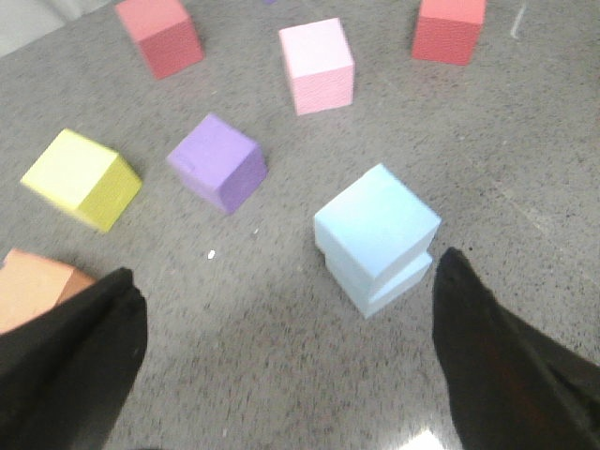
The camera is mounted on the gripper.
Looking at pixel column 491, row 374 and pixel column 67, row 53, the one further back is pixel column 67, row 53.
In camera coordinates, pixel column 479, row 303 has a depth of 0.089 meters.
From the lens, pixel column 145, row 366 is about 0.386 meters away.
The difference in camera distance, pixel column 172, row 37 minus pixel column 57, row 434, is 0.402 meters.
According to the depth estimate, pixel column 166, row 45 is 0.479 meters from the camera.
